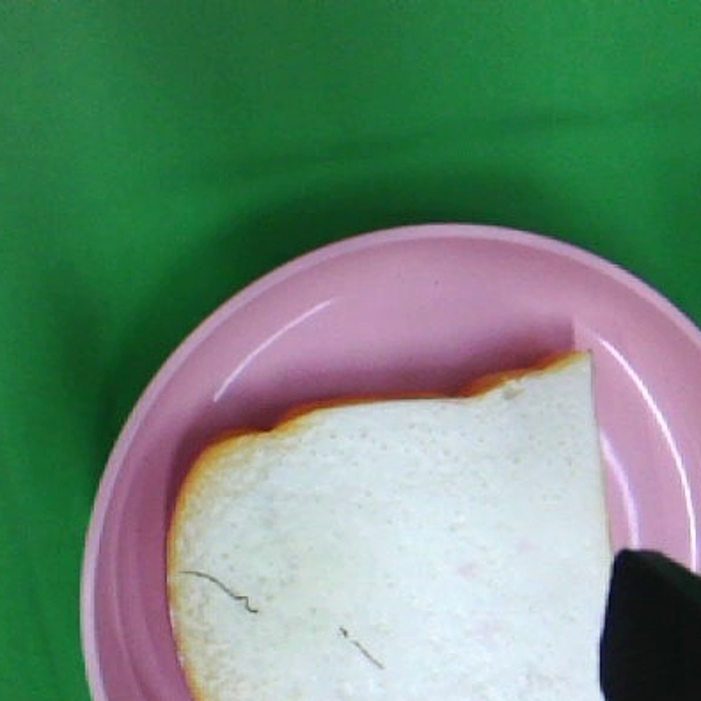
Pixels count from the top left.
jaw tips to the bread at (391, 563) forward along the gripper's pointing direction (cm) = 11.4
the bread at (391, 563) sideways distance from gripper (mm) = right: 32
